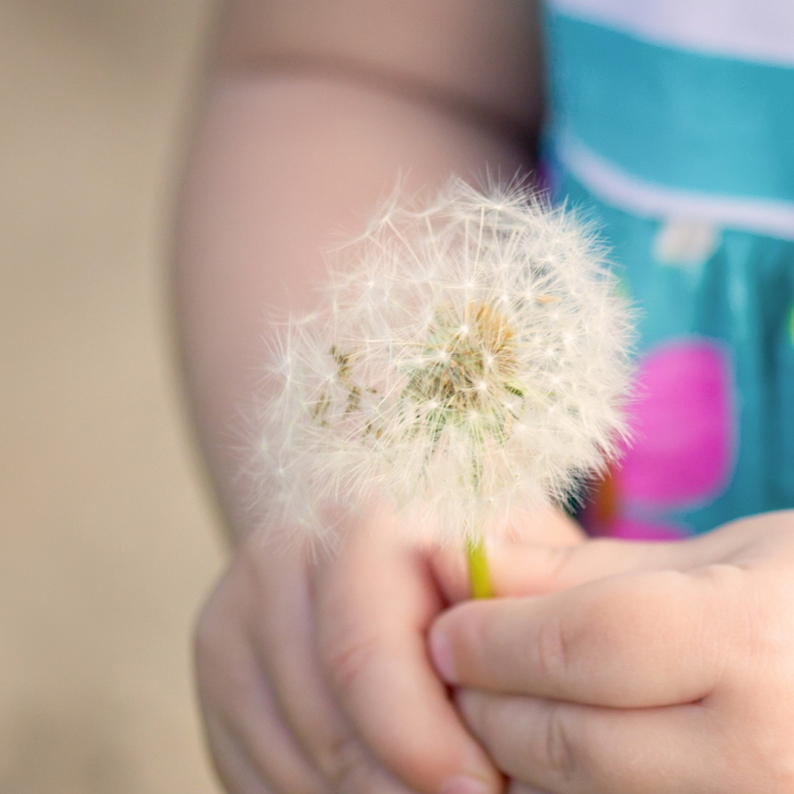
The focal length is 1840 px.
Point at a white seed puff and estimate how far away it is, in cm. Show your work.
Location: (452, 369)
Opposite edges: (271, 497), (600, 262)
Size in pixels = √((600 − 271)² + (497 − 262)²) = 404 px
Actual size ≈ 4.8 cm
Distance = focal length × actual size ÷ size in pixels = 1840 × 4.8 ÷ 404 = 21.9 cm
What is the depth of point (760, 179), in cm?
28.6
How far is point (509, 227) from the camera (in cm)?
22.8
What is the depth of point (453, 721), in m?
0.242
